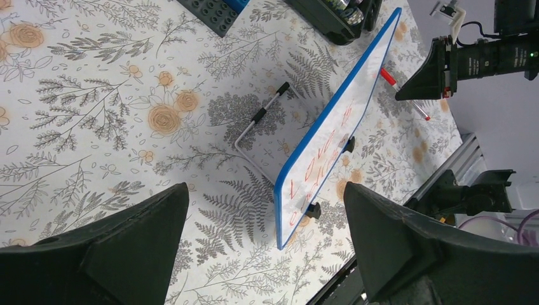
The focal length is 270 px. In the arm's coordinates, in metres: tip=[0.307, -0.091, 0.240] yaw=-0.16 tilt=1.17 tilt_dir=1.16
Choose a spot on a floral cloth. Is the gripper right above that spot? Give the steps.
Floral cloth: at (135, 93)
Spot straight below the gripper: (176, 205)
Error right in the image ~ -0.061 m
Error up in the image ~ 0.135 m
Image right, in the arm's axes = (cos(yaw), sin(yaw)) = (cos(-0.16), sin(-0.16)) = (0.987, -0.159)
Image up, in the arm's axes = (-sin(yaw), cos(yaw)) = (0.159, 0.987)
Move = error right * image right + error up * image up = -0.061 * (0.987, -0.159) + 0.135 * (0.159, 0.987) = (-0.039, 0.143) m
Goal = tip + move = (0.307, -0.091) + (-0.039, 0.143) = (0.268, 0.052) m
Distance to move = sqrt((-0.039)**2 + 0.143**2) = 0.148 m
Lined up (within 0.02 m)? 0.148 >= 0.02, so no
